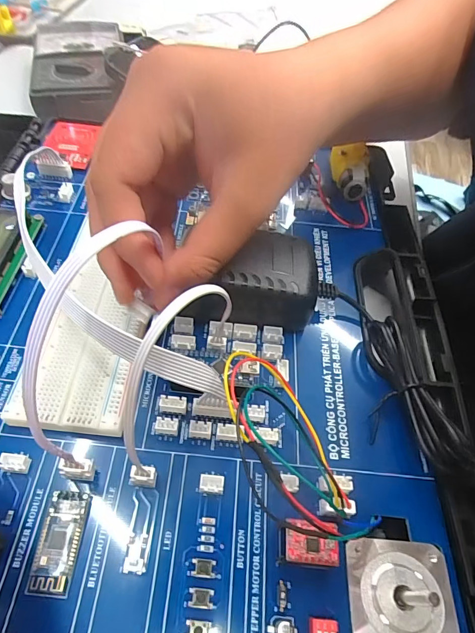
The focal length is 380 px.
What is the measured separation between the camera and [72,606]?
13.2 centimetres

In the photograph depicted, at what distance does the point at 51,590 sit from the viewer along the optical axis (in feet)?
0.435

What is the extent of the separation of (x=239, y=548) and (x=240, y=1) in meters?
1.289

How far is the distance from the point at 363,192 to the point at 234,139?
0.170m

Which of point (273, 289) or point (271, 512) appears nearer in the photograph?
point (271, 512)

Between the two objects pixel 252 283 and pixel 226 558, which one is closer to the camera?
pixel 226 558

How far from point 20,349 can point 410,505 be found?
0.208 m

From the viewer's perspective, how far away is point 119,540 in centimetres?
14.8

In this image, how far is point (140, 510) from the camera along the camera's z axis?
0.511ft

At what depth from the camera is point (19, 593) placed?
0.433 feet

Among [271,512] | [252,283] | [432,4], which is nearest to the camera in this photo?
[271,512]

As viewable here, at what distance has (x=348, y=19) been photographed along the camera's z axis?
1.333 meters

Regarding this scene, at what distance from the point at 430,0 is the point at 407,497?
0.909ft

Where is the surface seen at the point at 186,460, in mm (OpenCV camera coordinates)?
(-24, 68, 173)

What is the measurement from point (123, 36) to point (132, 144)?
16.11 inches

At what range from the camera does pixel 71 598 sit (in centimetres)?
13.3

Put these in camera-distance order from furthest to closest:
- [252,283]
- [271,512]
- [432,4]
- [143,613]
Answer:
[432,4]
[252,283]
[271,512]
[143,613]

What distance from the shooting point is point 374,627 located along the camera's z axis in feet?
0.458

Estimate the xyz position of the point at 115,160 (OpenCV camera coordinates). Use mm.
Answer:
(-44, -55, 141)

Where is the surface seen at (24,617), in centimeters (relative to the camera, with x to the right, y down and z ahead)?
(-7.9, 11.2, 12.8)

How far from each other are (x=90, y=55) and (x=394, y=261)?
1.229ft

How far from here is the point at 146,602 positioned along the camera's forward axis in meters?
0.137
